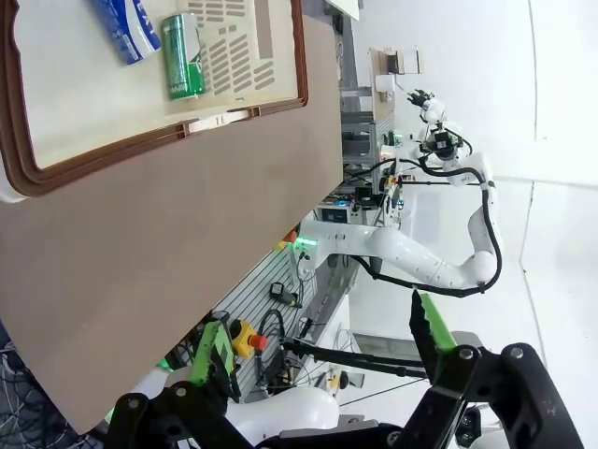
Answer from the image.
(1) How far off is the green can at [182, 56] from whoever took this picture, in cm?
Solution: 41.2 centimeters
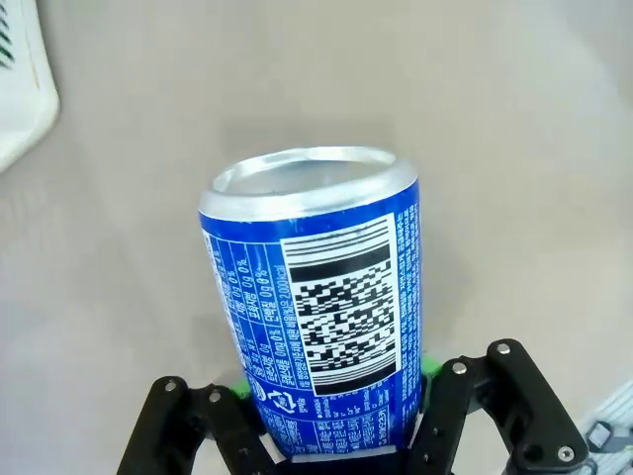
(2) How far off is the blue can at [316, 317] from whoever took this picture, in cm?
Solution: 8.2 centimeters
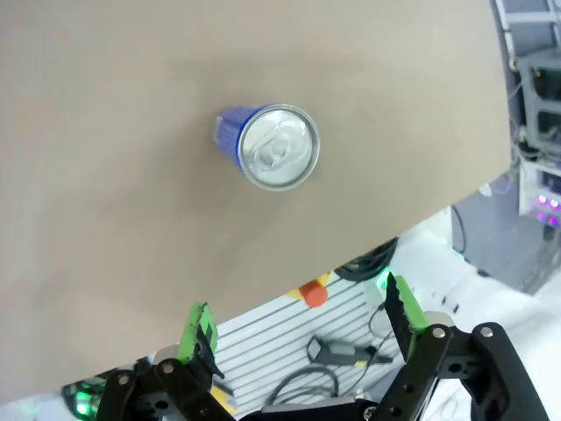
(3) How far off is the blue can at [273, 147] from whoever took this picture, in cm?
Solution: 18.4 centimeters
